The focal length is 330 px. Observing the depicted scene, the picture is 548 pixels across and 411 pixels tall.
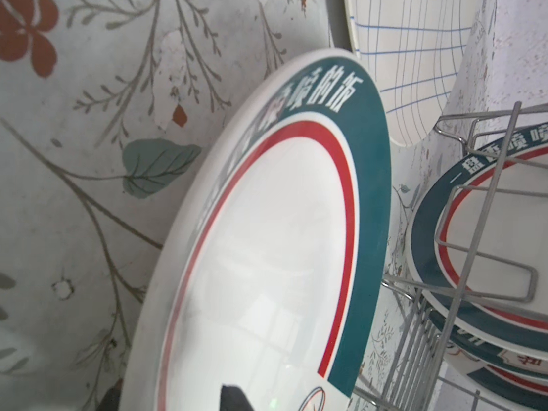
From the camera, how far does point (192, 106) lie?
10.8 cm

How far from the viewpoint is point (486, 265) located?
310 millimetres

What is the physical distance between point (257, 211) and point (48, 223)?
0.077 metres

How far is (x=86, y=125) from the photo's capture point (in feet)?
0.255

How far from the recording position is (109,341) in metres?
0.093

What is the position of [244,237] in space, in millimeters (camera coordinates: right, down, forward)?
(-12, 11, 127)

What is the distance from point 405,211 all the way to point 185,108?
27.5 centimetres

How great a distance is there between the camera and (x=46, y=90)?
0.068m

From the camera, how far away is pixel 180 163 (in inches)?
4.23

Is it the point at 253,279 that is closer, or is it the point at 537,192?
the point at 253,279

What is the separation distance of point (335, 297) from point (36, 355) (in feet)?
0.543

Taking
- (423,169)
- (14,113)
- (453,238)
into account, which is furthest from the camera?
(423,169)

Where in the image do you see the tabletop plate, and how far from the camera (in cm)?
(262, 282), 14.5 cm

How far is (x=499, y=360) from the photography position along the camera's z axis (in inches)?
11.86

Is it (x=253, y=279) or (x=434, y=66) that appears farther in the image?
(x=434, y=66)

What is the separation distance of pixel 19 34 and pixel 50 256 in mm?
50

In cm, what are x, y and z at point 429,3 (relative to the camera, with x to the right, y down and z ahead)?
(9.9, -12.8, 27.2)

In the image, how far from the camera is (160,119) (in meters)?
0.098
